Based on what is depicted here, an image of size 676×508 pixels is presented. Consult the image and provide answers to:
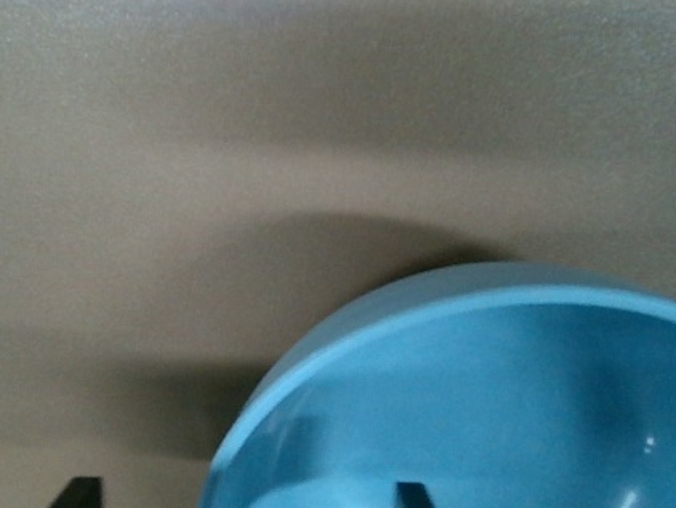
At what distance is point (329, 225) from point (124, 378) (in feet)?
0.252

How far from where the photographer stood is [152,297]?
168 mm

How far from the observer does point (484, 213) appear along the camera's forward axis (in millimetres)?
162

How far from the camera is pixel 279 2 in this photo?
14.3 centimetres

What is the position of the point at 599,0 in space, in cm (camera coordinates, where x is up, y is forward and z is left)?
(5.6, 14.6, -5.8)

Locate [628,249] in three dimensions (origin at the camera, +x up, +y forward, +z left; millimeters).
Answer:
(1, 167, -75)

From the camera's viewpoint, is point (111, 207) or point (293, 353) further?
point (111, 207)

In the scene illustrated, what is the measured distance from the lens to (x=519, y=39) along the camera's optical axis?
0.485 ft

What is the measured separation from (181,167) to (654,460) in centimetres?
14.5

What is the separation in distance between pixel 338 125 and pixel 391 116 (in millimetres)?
13

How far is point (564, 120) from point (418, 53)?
0.039m

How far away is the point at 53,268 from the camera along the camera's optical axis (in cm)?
16.5

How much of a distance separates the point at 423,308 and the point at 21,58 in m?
0.113

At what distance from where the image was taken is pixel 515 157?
0.157 metres

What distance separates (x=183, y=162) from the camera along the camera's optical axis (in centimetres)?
15.5

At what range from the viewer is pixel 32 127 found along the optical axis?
0.151 meters

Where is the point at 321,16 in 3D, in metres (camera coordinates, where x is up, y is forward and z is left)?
(0.054, 0.145, 0.004)

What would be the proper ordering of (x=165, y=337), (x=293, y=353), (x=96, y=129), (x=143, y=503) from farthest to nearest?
(x=143, y=503) > (x=165, y=337) > (x=96, y=129) > (x=293, y=353)

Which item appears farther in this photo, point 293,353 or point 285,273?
point 285,273

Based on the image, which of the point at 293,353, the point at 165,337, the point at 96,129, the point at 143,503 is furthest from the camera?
the point at 143,503

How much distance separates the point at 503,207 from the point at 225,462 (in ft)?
0.306

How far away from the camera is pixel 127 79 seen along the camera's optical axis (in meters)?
0.148

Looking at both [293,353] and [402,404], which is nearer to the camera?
[293,353]
